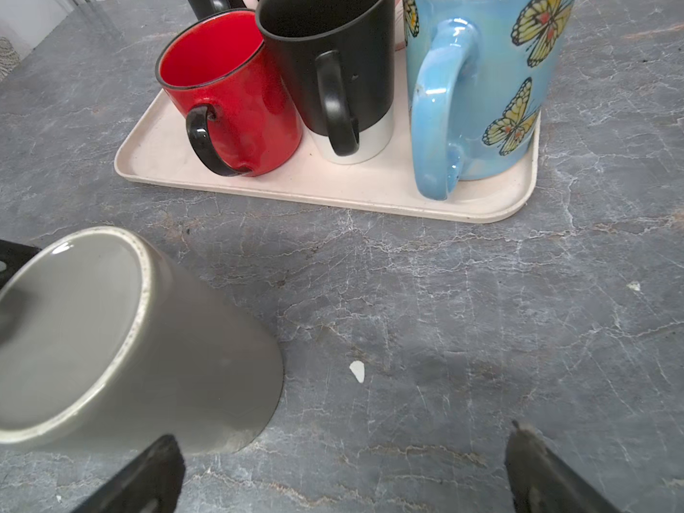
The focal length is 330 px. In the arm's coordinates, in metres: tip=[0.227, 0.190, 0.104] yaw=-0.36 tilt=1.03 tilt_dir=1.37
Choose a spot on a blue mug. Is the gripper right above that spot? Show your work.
Blue mug: pixel (483, 38)
Going straight down, the gripper lands at: (386, 463)
Offset right in the picture ≈ 0.071 m
Offset up in the picture ≈ 0.155 m
Picture right, in the arm's axes = (cos(yaw), sin(yaw)) = (cos(-0.36), sin(-0.36)) = (0.936, -0.352)
Picture up, in the arm's axes = (-sin(yaw), cos(yaw)) = (0.352, 0.936)
Move = offset right · picture right + offset up · picture up = 0.071 · (0.936, -0.352) + 0.155 · (0.352, 0.936) = (0.121, 0.120) m
New position = tip + move = (0.227, 0.190) + (0.121, 0.120) = (0.348, 0.310) m
Length of the move = √(0.121² + 0.120²) = 0.170 m
Lined up (within 0.02 m)? 0.170 ≥ 0.02, so no
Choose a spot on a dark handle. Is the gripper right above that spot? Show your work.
Dark handle: pixel (342, 122)
Going straight down, the gripper lands at: (386, 463)
Offset right in the picture ≈ -0.003 m
Offset up in the picture ≈ 0.157 m
Picture right, in the arm's axes = (cos(yaw), sin(yaw)) = (cos(-0.36), sin(-0.36)) = (0.936, -0.352)
Picture up, in the arm's axes = (-sin(yaw), cos(yaw)) = (0.352, 0.936)
Move = offset right · picture right + offset up · picture up = -0.003 · (0.936, -0.352) + 0.157 · (0.352, 0.936) = (0.052, 0.148) m
New position = tip + move = (0.227, 0.190) + (0.052, 0.148) = (0.279, 0.338) m
Length of the move = √(0.052² + 0.148²) = 0.157 m
Lined up (within 0.02 m)? 0.157 ≥ 0.02, so no
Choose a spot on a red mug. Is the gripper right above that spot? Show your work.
Red mug: pixel (248, 90)
Going straight down, the gripper lands at: (386, 463)
Offset right in the picture ≈ -0.068 m
Offset up in the picture ≈ 0.210 m
Picture right, in the arm's axes = (cos(yaw), sin(yaw)) = (cos(-0.36), sin(-0.36)) = (0.936, -0.352)
Picture up, in the arm's axes = (-sin(yaw), cos(yaw)) = (0.352, 0.936)
Move = offset right · picture right + offset up · picture up = -0.068 · (0.936, -0.352) + 0.210 · (0.352, 0.936) = (0.010, 0.220) m
New position = tip + move = (0.227, 0.190) + (0.010, 0.220) = (0.237, 0.410) m
Length of the move = √(0.010² + 0.220²) = 0.220 m
Lined up (within 0.02 m)? 0.220 ≥ 0.02, so no
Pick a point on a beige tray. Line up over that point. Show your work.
Beige tray: pixel (155, 159)
Going straight down, the gripper lands at: (386, 463)
Offset right in the picture ≈ -0.215 m
Offset up in the picture ≈ 0.257 m
Picture right, in the arm's axes = (cos(yaw), sin(yaw)) = (cos(-0.36), sin(-0.36)) = (0.936, -0.352)
Picture up, in the arm's axes = (-sin(yaw), cos(yaw)) = (0.352, 0.936)
Move = offset right · picture right + offset up · picture up = -0.215 · (0.936, -0.352) + 0.257 · (0.352, 0.936) = (-0.111, 0.316) m
New position = tip + move = (0.227, 0.190) + (-0.111, 0.316) = (0.116, 0.506) m
Length of the move = √((-0.111)² + 0.316²) = 0.335 m
Lined up before moving (within 0.02 m)? 0.335 ≥ 0.02, so no
